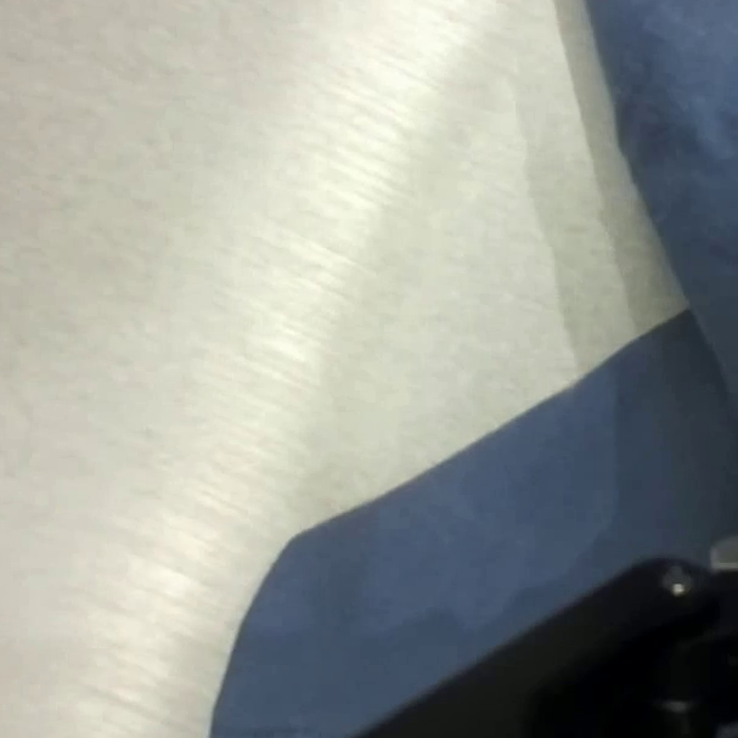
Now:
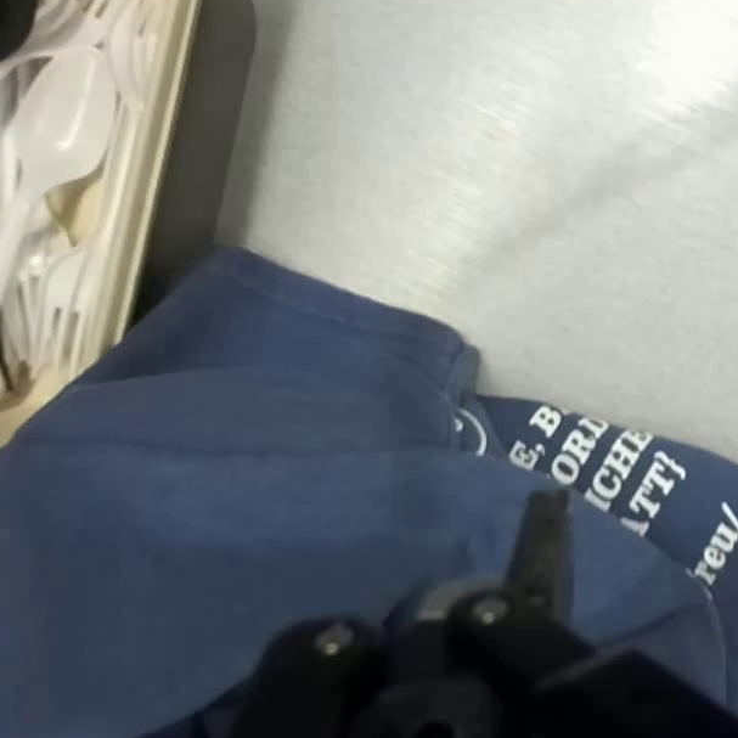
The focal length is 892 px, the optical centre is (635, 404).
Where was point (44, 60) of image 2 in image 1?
out of view
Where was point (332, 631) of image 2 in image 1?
on the gripper
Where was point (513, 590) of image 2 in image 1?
on the gripper
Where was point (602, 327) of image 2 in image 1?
out of view
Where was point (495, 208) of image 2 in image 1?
out of view
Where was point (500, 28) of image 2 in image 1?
out of view
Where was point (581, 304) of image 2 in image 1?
out of view
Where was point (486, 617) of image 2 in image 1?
on the gripper
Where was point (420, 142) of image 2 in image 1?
out of view
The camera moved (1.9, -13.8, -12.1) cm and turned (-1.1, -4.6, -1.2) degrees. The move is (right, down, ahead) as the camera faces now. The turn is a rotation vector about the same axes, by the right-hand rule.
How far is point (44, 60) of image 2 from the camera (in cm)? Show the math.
In image 1: out of view, so can't triangulate
Depth by eye ≈ 32.5 cm
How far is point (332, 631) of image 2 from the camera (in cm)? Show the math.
In image 1: it moves with the camera, so can't triangulate
Depth by eye ≈ 10.8 cm
